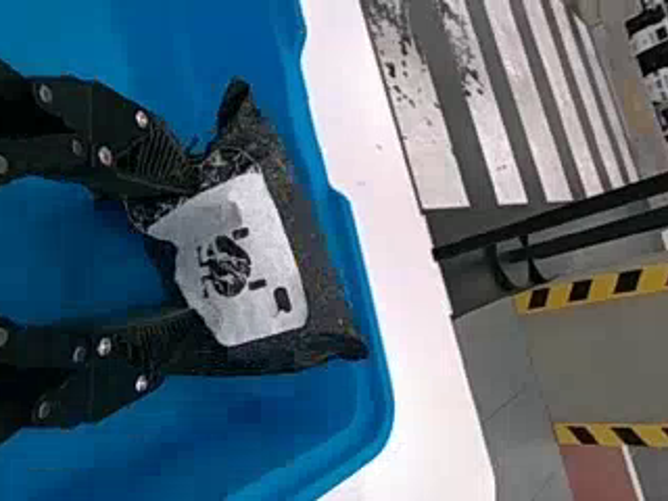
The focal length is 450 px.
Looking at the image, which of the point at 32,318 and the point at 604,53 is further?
the point at 604,53

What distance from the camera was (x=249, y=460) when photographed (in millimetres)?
179

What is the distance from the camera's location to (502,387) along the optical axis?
1903 millimetres

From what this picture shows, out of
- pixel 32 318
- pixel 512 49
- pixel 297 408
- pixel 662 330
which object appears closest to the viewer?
pixel 32 318

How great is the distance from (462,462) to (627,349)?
1.894 meters

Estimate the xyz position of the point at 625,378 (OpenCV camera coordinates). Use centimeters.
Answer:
(122.6, 54.1, 187.3)

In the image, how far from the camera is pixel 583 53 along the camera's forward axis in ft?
16.611

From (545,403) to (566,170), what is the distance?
201.2 cm

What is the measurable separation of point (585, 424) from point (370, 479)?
6.998 ft

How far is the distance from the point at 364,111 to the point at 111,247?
0.247m

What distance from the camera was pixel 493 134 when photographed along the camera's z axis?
2570 millimetres

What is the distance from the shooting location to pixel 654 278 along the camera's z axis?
1.778 m

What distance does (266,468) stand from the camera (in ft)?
0.557

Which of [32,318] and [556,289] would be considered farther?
[556,289]

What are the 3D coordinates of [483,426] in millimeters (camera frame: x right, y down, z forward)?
(577, 682, 1738)

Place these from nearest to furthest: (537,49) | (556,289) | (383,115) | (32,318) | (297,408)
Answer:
1. (32,318)
2. (297,408)
3. (383,115)
4. (556,289)
5. (537,49)

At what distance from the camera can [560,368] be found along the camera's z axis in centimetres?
206.5

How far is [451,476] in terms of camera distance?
34.5 cm

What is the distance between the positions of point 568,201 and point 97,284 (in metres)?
3.543

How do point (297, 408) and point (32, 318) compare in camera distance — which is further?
point (297, 408)

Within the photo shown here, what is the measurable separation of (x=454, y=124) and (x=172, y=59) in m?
2.165

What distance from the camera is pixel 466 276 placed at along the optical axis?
1.945 meters

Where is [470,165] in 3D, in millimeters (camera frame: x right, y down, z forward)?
(682, -423, 2244)
